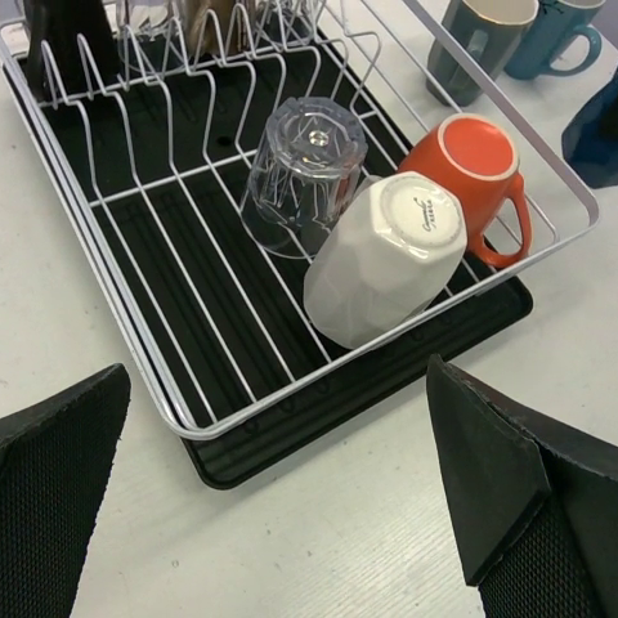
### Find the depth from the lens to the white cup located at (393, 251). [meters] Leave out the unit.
0.274

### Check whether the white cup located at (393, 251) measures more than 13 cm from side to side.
No.

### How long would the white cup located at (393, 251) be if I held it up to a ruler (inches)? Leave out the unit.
5.0

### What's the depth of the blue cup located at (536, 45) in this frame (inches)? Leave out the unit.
21.7

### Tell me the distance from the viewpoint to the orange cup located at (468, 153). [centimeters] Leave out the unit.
32.1

